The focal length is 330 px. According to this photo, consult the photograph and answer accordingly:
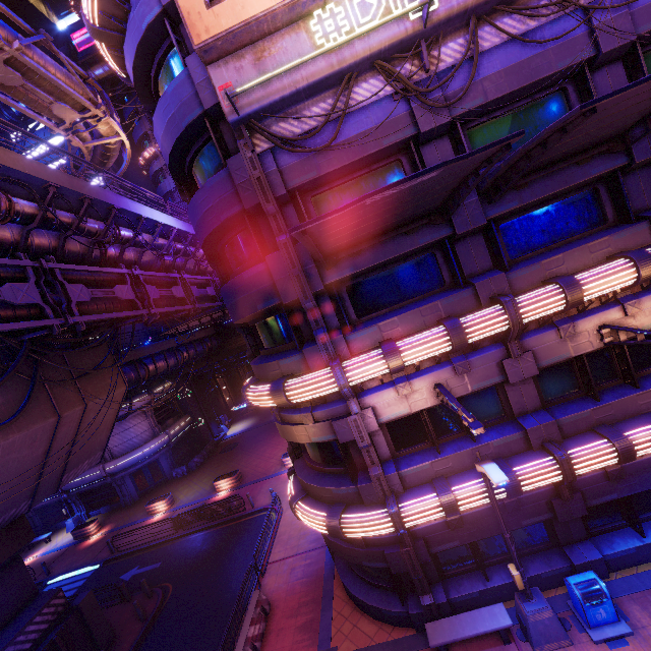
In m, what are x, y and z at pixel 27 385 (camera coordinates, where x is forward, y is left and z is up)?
(13.20, 12.07, -2.41)

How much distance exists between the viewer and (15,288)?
10.6 meters

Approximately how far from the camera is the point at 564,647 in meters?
8.98

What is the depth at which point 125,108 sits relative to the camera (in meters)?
41.2

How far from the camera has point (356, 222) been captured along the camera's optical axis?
7211 millimetres

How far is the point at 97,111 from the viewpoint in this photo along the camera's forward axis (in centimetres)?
1561

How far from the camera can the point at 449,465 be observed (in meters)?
10.3

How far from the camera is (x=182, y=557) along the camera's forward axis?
2000cm

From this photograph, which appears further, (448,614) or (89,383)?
(89,383)

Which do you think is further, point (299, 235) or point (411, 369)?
point (411, 369)

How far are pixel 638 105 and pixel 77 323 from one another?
1747 centimetres

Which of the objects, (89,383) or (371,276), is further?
(89,383)

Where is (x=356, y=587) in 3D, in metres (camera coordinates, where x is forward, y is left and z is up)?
(12.39, -1.18, -9.97)

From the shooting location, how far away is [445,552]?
11.3 m

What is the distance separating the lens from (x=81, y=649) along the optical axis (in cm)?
1423

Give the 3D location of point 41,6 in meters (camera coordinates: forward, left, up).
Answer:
(73.94, 64.58, 72.44)

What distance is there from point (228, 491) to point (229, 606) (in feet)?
36.6

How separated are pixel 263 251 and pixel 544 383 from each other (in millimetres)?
9966

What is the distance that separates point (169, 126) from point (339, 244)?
6.85 metres

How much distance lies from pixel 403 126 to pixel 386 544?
13.0 metres

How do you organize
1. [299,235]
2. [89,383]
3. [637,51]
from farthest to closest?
1. [89,383]
2. [637,51]
3. [299,235]

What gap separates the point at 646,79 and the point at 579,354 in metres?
7.03

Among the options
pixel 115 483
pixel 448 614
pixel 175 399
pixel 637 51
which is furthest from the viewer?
pixel 175 399
